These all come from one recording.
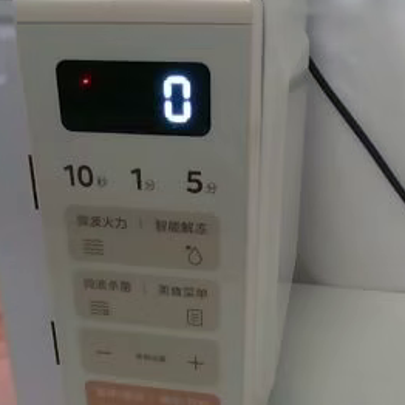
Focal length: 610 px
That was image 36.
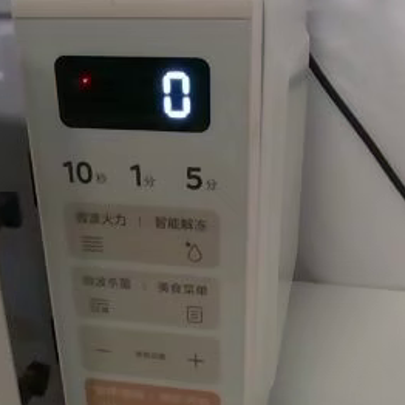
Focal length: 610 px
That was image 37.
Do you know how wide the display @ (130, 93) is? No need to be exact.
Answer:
Measured across, the display @ (130, 93) comes to 2 centimetres.
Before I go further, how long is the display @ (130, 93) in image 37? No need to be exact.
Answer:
The object referred to as the display @ (130, 93) in image 37 is roughly 5 centimetres long.
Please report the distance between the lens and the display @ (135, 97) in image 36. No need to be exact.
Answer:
Judging by eye, the display @ (135, 97) in image 36 is 20 centimetres from the camera.
